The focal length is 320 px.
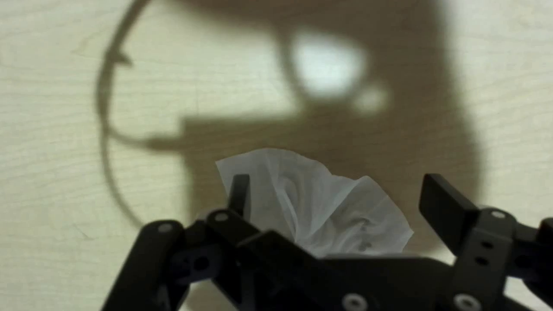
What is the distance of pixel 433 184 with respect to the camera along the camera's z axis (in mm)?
147

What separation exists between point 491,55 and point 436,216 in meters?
0.146

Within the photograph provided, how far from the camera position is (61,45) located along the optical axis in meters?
0.237

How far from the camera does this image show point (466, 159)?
241 mm

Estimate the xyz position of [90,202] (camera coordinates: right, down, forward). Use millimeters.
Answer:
(-158, 39, 267)

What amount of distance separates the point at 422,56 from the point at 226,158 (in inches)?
6.40

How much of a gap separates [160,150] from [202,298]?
139mm

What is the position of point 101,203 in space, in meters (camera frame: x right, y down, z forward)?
(-0.148, 0.040, 0.266)

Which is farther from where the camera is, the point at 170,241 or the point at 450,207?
the point at 450,207

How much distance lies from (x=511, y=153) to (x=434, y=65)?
0.090 metres

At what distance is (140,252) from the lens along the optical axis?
9.6 centimetres

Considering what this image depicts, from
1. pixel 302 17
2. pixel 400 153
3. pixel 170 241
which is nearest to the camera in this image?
pixel 170 241

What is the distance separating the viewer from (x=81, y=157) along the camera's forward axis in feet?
0.844

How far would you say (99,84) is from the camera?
242 mm

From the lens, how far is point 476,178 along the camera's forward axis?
0.802 ft

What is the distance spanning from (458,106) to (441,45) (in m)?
0.046

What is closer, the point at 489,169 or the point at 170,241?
the point at 170,241

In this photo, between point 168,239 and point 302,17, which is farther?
point 302,17

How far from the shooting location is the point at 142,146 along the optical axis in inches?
9.91

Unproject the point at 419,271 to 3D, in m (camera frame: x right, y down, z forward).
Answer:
(0.040, 0.033, 0.090)

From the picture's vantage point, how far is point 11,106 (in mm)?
252

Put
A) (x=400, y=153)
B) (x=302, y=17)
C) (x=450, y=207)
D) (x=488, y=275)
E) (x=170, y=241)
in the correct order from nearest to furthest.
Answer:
(x=488, y=275) < (x=170, y=241) < (x=450, y=207) < (x=302, y=17) < (x=400, y=153)

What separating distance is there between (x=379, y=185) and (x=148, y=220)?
19.2cm
